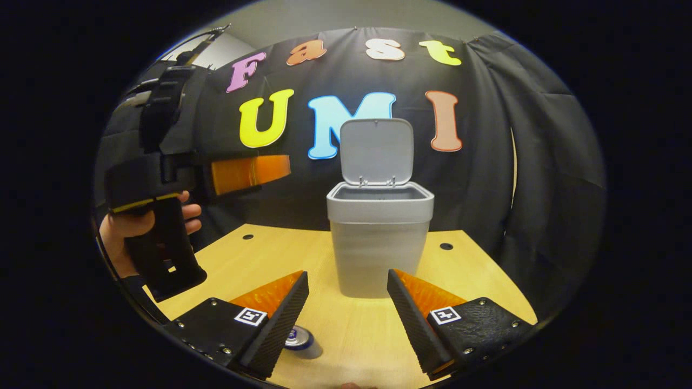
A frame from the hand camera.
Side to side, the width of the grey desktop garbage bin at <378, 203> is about 17.3 cm.
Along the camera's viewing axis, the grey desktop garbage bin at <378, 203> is 25.7 cm out.
